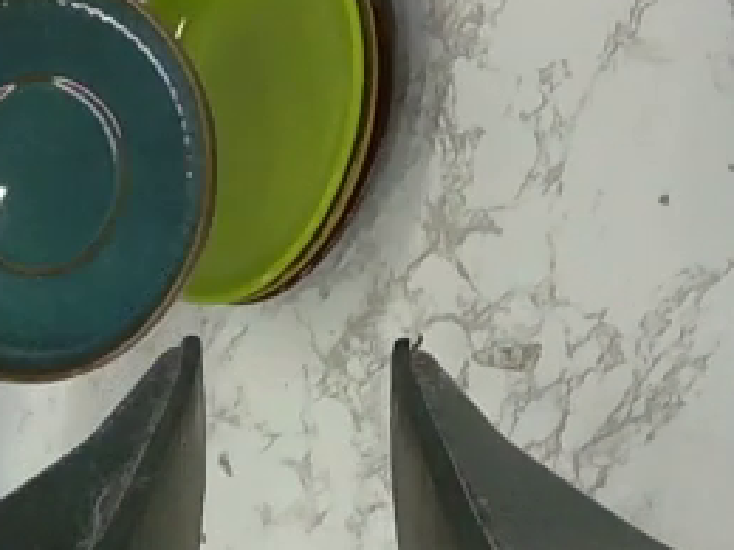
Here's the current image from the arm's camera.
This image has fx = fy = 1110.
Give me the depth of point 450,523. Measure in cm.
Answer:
9.1
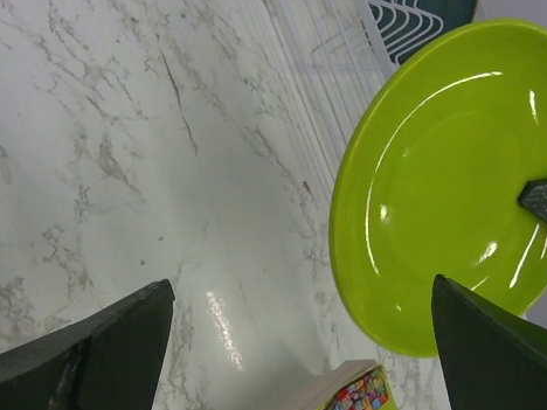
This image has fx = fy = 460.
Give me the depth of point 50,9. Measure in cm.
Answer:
32.6
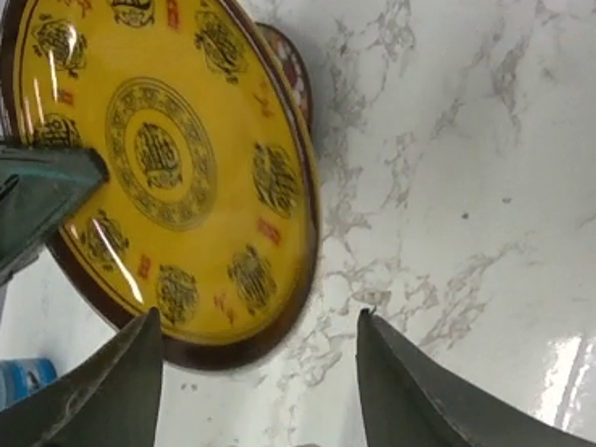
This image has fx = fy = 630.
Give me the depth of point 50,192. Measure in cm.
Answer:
24.3
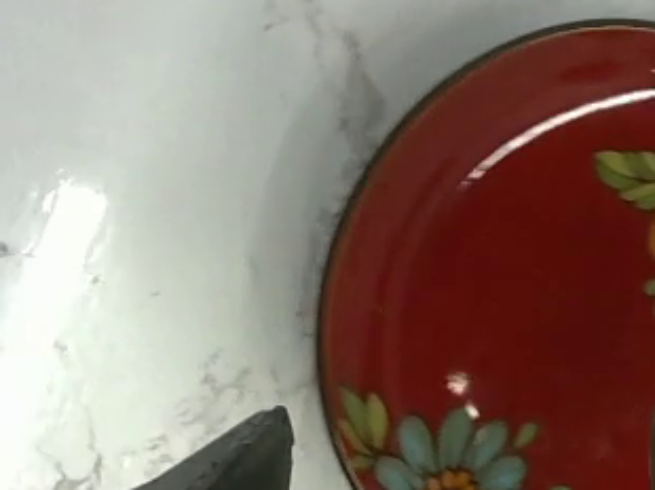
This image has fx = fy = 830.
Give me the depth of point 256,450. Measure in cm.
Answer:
12.7
